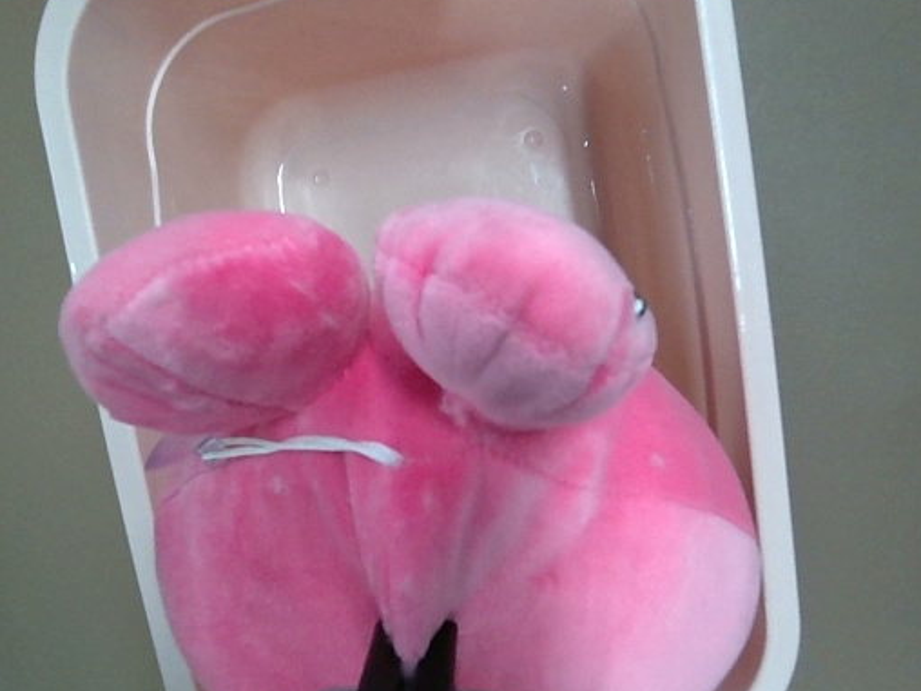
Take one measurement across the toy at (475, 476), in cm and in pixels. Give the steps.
Real span ~ 15.8 cm
Opposite edges: (161, 493), (730, 464)
Span in pixels = sqrt((730 - 161)**2 + (493 - 464)**2) = 570 px
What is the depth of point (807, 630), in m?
0.390
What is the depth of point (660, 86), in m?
0.269
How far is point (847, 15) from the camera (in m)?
0.348
